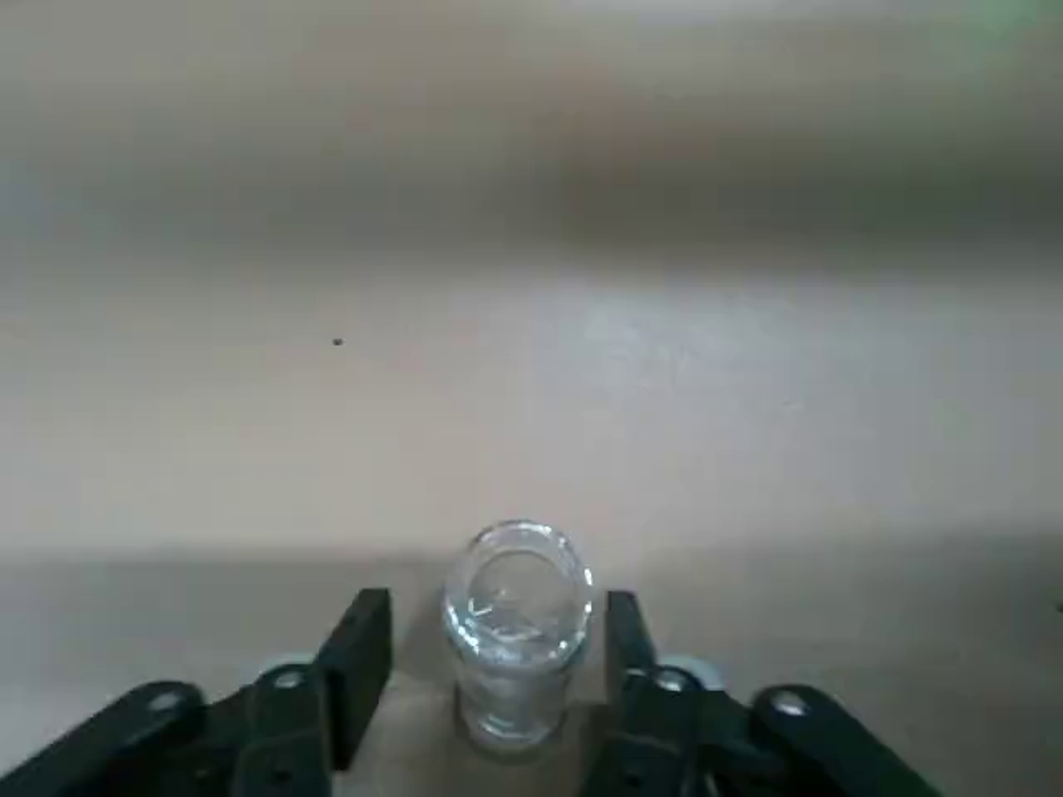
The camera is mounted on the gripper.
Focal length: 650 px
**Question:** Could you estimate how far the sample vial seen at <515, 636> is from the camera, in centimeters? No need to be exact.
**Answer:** Roughly 12 cm.

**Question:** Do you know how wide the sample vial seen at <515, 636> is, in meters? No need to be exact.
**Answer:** Roughly 0.03 m.

